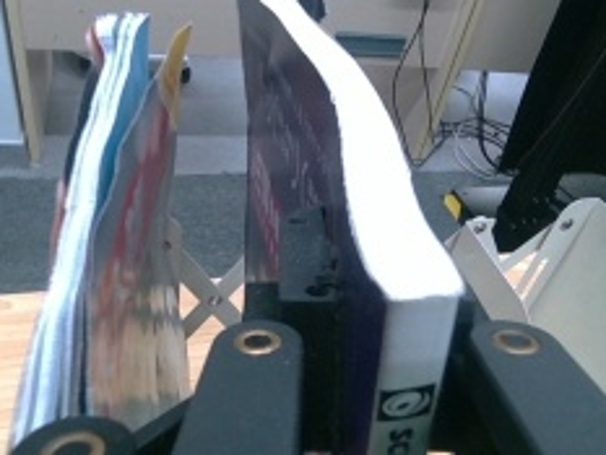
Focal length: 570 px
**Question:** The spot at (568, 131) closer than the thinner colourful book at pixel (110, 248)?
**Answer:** No.

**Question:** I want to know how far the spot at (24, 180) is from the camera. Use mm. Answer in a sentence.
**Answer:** From where the picture was taken, the spot at (24, 180) is about 1527 mm away.

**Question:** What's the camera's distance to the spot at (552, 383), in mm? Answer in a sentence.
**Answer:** The depth of the spot at (552, 383) is 66 mm.

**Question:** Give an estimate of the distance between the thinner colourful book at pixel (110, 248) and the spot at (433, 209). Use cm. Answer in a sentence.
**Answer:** The distance separating the thinner colourful book at pixel (110, 248) and the spot at (433, 209) is roughly 167.9 cm.

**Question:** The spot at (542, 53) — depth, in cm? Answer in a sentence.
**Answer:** From where the picture was taken, the spot at (542, 53) is about 146.4 cm away.

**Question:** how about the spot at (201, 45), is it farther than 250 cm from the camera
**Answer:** No.

